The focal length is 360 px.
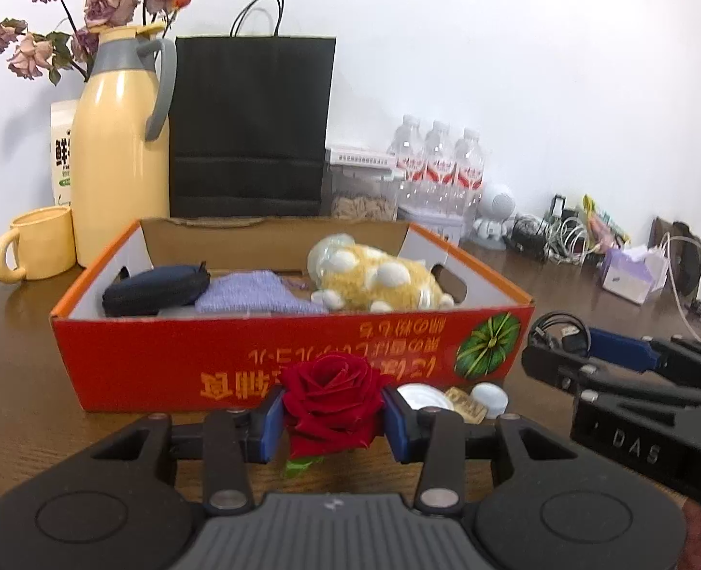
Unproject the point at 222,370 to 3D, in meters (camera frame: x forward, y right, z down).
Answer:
(0.192, -0.073, 0.048)

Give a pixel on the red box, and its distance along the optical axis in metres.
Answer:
[241, 350], 0.190 metres

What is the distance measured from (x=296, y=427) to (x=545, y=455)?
3.37 inches

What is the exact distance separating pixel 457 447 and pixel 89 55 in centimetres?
66.4

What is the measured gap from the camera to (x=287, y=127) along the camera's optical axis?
500 mm

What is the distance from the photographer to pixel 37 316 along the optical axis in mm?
264

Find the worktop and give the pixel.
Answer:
(23, 369)

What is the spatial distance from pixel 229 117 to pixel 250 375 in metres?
0.434

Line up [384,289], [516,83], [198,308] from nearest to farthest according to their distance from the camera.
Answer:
[198,308], [384,289], [516,83]

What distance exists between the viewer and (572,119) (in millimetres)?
688

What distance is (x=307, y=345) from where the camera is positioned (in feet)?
0.662

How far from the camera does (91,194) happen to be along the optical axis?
0.341m

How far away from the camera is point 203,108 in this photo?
46.7 cm

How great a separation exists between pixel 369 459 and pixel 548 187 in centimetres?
79.8

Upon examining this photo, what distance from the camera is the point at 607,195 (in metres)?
0.789

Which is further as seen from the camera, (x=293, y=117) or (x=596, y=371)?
(x=293, y=117)

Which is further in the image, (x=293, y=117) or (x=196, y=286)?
(x=293, y=117)

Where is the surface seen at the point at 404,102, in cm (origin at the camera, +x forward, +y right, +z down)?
(62.1, 10.5, -34.8)

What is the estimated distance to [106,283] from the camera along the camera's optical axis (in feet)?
0.758
